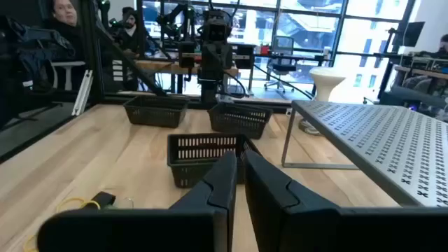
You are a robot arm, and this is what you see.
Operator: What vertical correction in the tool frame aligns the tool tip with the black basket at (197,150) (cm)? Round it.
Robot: 16 down
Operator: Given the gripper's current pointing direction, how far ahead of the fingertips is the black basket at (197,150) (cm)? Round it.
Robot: 32
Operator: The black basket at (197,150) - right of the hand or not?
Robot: No.
